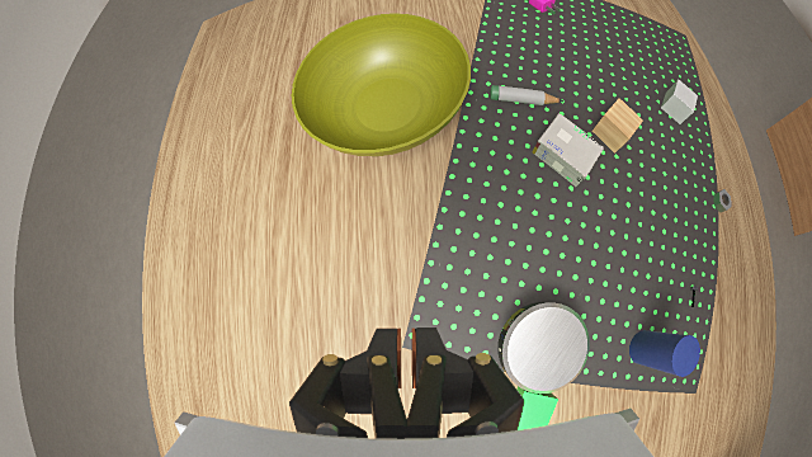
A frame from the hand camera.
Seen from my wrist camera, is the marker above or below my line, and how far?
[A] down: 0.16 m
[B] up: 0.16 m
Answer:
B
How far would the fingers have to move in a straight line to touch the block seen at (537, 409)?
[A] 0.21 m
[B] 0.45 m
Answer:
A
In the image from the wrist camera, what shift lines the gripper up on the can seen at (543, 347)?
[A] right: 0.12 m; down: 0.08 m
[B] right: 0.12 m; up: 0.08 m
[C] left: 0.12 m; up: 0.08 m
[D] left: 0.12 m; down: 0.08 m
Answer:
A
